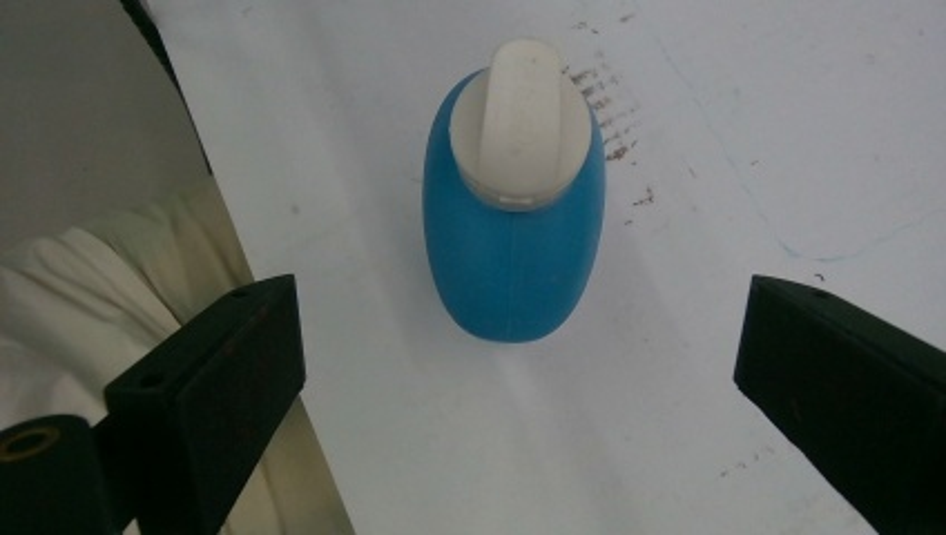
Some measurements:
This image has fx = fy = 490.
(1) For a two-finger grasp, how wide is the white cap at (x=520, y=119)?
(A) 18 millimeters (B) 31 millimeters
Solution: (B)
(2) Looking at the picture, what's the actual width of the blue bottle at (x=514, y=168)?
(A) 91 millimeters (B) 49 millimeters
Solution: (B)
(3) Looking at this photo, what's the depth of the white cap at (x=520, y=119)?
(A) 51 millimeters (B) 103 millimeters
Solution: (B)
